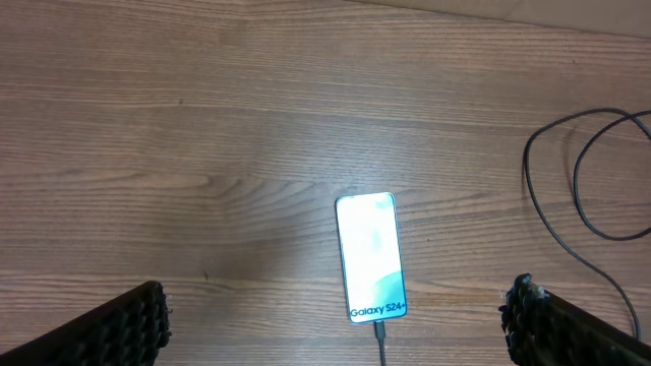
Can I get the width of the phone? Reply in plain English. The width across the phone works out to 7.3 cm.
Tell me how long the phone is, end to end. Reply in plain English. The length of the phone is about 15.6 cm.
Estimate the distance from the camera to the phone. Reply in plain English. The distance from the camera to the phone comes out to 42.1 cm.
